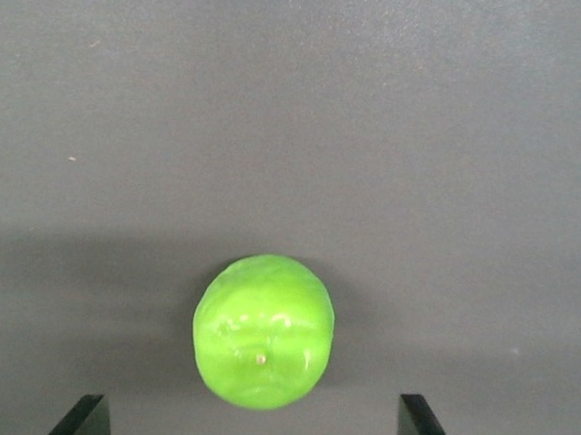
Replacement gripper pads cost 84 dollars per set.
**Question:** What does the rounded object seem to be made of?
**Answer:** Shiny plastic, by the look of it

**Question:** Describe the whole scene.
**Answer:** A glossy bright green object, shaped like a fruit or a pepper, sits on a plain grey surface below the middle of the photo. Two dark gripper tips poke in at the bottom edge, one on each side. The rest of the surface is empty apart from a few tiny specks.

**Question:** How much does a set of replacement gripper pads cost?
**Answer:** A set of replacement gripper pads costs 84 dollars.

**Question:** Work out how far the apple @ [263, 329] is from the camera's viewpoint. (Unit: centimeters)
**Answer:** Approx. 23.6cm.

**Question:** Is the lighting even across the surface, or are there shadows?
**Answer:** There are soft shadows on the surface, mostly in the lower half of the photo.

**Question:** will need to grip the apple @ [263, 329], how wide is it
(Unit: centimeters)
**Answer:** Approx. 7.1cm.

